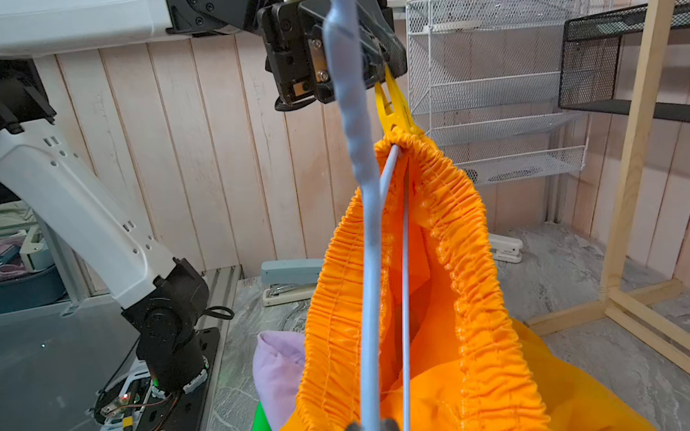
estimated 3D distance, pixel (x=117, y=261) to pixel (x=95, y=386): 23 centimetres.
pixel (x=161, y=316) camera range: 43 centimetres.
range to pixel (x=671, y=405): 37 centimetres.
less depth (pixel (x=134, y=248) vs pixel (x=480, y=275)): Pixel (x=480, y=275).
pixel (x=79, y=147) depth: 70 centimetres.
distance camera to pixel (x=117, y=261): 41 centimetres.
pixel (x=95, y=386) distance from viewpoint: 53 centimetres.
